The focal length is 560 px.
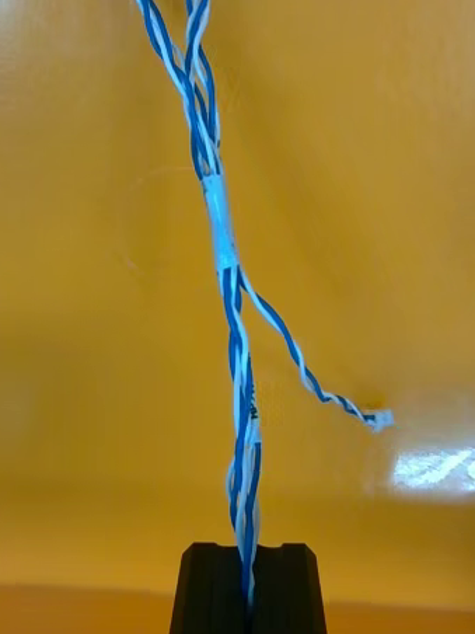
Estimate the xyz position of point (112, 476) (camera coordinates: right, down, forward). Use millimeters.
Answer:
(-39, 50, 177)

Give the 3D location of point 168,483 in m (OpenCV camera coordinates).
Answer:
(-0.022, 0.052, 0.178)

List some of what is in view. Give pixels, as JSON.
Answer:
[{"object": "blue-and-white cable", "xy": [219, 237]}]

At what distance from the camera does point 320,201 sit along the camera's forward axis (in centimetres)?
13.9

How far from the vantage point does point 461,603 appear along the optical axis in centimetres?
19.9

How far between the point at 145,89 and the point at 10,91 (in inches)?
1.26

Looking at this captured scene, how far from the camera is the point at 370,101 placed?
5.06 inches

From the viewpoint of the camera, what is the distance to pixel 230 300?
0.487 ft

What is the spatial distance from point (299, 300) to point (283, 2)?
7.3 centimetres

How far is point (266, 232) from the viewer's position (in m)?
0.142

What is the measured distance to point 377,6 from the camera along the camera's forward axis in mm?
120

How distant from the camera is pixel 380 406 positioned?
164 millimetres

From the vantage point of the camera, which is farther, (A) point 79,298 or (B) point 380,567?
(B) point 380,567

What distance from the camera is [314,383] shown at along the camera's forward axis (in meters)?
0.161

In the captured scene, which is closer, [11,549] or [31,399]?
[31,399]
